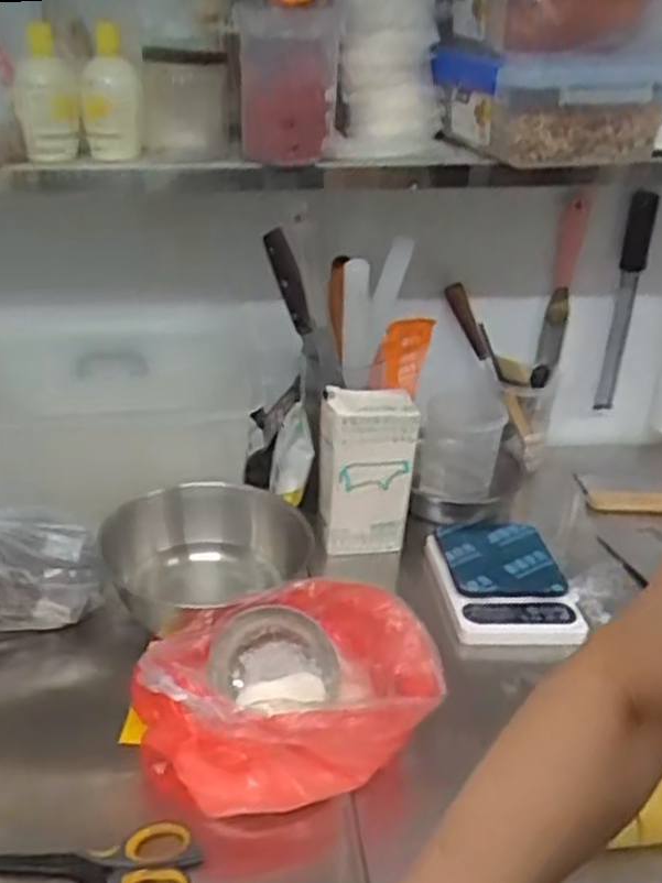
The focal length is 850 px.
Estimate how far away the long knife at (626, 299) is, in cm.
114.2
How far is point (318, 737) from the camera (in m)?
0.69
